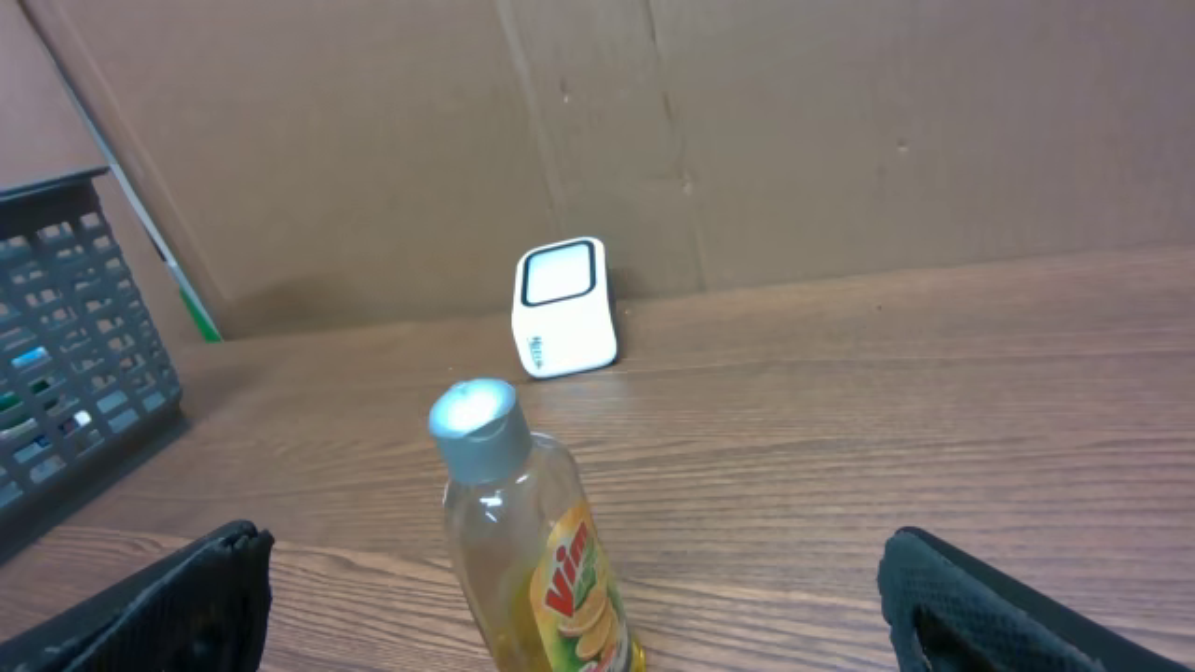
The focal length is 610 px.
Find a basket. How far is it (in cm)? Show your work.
Pixel: (88, 379)
Edge pixels: (90, 170), (90, 493)
Span in pixels = 493 - 170 = 323 px
Actual span ≈ 31.4 cm
Depth = focal length × actual span / span in pixels = 610 × 31.4 / 323 = 59.3 cm
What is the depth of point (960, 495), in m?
0.317
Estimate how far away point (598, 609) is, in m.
0.208
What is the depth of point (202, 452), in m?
0.608
